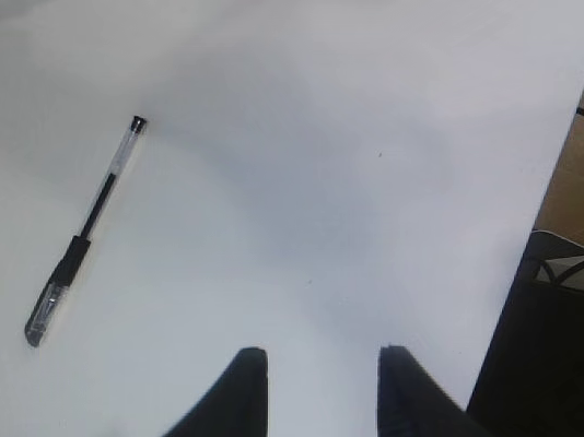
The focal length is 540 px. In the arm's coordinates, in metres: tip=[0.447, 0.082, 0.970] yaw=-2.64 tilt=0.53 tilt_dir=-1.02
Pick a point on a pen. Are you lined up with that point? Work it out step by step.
Pen: at (61, 279)
Where the gripper would land: (327, 352)
Gap right in the picture ≈ -0.157 m
Gap up in the picture ≈ 0.042 m
Picture right, in the arm's axes = (cos(yaw), sin(yaw)) = (cos(-2.64), sin(-2.64)) = (-0.877, -0.481)
Picture up, in the arm's axes = (-sin(yaw), cos(yaw)) = (0.481, -0.877)
Move = gap right × picture right + gap up × picture up = -0.157 × (-0.877, -0.481) + 0.042 × (0.481, -0.877) = (0.158, 0.039) m
New position = tip + move = (0.447, 0.082) + (0.158, 0.039) = (0.605, 0.121) m
Length of the move = √(0.158² + 0.039²) = 0.163 m
Lined up (within 0.02 m)? 0.163 ≥ 0.02, so no
